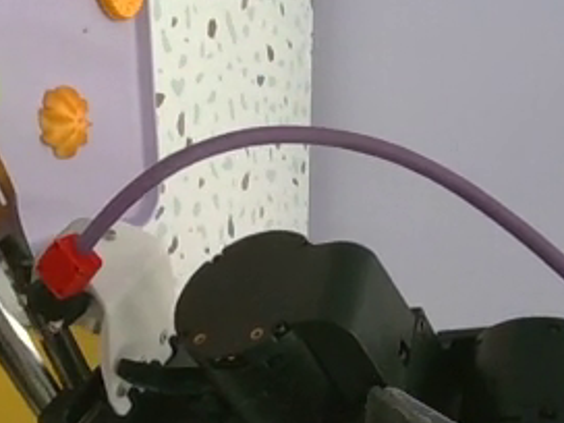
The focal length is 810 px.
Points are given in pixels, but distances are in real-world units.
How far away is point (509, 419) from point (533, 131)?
65.5cm

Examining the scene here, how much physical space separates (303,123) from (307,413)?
660 mm

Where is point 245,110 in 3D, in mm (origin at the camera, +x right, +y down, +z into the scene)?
(-36, -92, 760)

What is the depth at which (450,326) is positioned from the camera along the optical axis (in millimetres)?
898

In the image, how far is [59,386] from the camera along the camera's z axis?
33.9 centimetres

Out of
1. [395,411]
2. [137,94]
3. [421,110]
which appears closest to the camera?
[395,411]

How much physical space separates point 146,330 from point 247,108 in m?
0.453

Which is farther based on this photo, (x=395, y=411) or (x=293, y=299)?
(x=293, y=299)

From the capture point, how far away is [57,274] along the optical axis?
0.998ft

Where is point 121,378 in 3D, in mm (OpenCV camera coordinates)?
(-67, 69, 326)

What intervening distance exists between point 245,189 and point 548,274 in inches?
13.21

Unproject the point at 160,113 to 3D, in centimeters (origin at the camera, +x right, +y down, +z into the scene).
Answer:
(-9.2, -7.4, 60.9)

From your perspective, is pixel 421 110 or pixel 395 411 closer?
pixel 395 411

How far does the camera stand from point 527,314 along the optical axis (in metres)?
0.871

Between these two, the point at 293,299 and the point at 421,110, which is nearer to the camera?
the point at 293,299

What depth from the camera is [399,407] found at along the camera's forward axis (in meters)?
0.131

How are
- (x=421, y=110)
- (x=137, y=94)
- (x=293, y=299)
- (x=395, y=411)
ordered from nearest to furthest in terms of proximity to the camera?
(x=395, y=411)
(x=293, y=299)
(x=137, y=94)
(x=421, y=110)

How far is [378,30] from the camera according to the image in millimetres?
945

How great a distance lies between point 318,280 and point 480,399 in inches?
2.97

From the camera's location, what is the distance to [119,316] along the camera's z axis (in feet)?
1.053

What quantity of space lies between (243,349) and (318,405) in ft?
0.128

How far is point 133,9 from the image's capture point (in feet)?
1.790

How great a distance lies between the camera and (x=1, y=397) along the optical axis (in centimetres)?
43.5
